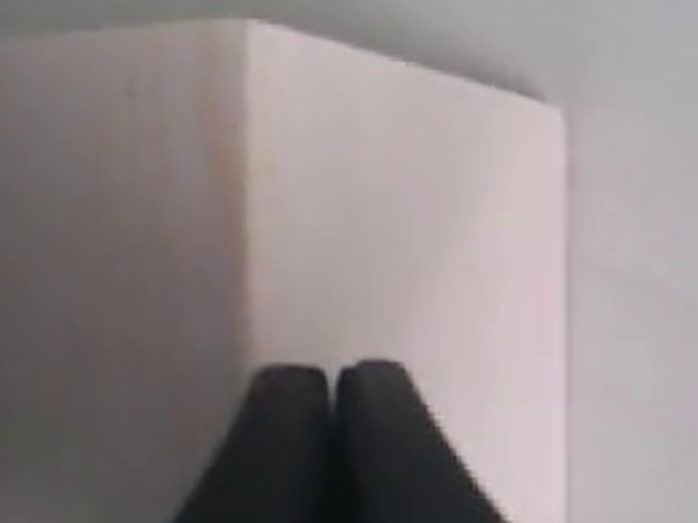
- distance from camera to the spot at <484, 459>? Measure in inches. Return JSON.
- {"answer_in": 6.8}
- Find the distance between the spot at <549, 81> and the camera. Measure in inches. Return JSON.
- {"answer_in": 7.9}
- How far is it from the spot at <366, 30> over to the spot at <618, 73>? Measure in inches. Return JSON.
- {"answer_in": 1.7}
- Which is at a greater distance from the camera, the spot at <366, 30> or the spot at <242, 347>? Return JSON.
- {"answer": "spot at <366, 30>"}
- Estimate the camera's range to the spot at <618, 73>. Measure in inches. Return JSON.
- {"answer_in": 7.7}
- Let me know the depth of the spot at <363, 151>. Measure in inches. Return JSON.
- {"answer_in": 5.8}
